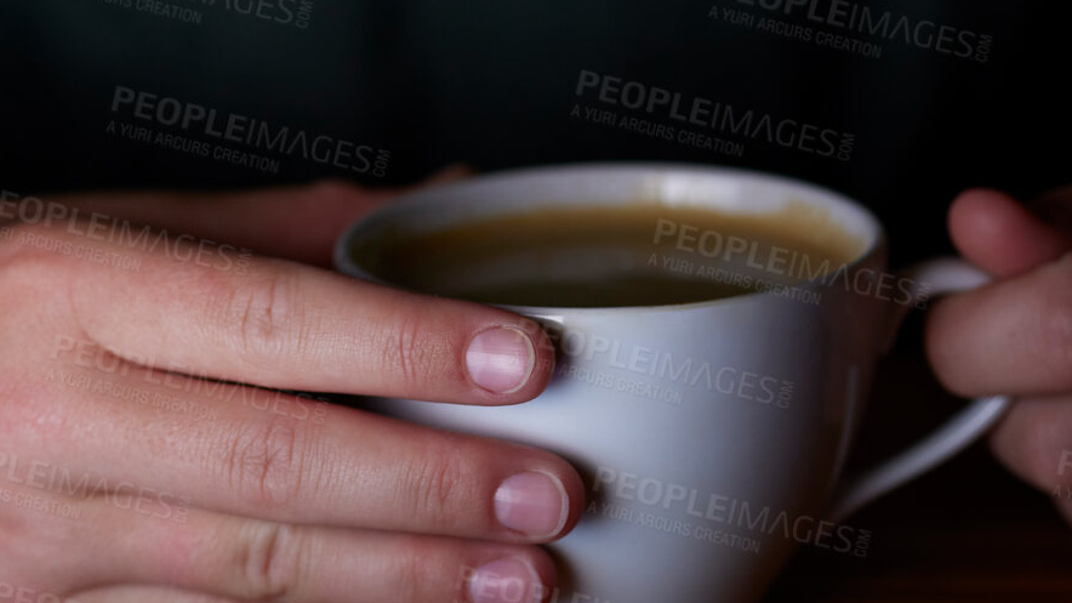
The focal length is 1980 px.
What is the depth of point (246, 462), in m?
0.326
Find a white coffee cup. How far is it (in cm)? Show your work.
Pixel: (689, 398)
Edge pixels: (525, 171), (853, 556)
Size in pixels = √((853 - 525)² + (556 - 171)²) = 506 px
Physical size ≈ 8.3 cm
Distance = focal length · physical size / size in pixels = 1980 · 8.3 / 506 = 32.5 cm
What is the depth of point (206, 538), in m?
0.336
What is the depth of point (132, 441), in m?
0.332
